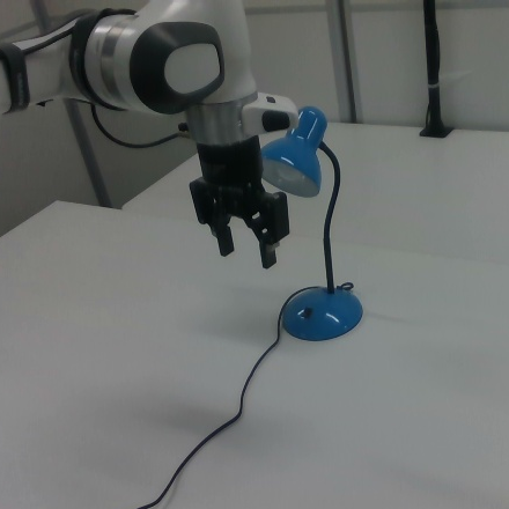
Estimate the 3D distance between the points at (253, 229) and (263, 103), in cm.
15.6
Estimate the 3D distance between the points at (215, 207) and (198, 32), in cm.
23.9
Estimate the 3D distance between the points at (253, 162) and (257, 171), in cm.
1.4
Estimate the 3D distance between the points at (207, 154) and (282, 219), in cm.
11.8
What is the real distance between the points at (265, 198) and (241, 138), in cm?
8.1
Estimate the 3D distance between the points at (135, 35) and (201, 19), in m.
0.08
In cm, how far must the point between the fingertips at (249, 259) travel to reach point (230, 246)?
3.7
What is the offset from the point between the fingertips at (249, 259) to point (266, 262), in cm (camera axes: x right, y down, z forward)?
2.6, 0.4, -3.5
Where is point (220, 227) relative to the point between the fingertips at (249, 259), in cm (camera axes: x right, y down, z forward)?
-3.7, -4.2, -0.6
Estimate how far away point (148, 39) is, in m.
0.68
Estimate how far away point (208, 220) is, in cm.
92.7
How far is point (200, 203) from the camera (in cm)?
91.2
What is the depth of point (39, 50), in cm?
71.2
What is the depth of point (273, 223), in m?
0.85
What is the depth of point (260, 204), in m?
0.87
